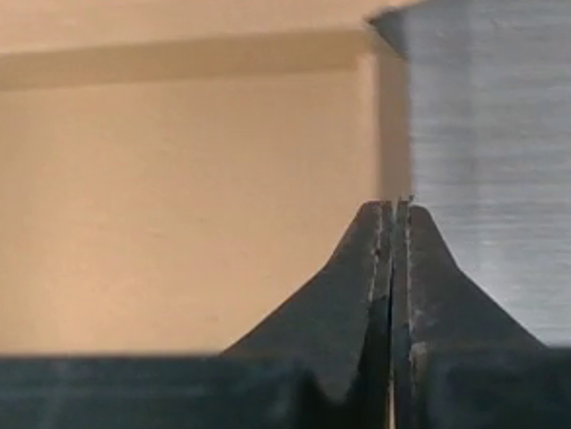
### For this image, determine the depth of point (x=566, y=30).
300 millimeters

### I want to know how far point (x=505, y=252) is from the camera.
319 millimeters

### Is point (x=316, y=334) more remote from the camera than point (x=568, y=139)?
No

### How far away from the viewer does point (x=458, y=147) sit?
319 millimeters

### Point (x=303, y=307) — depth?
96 millimeters

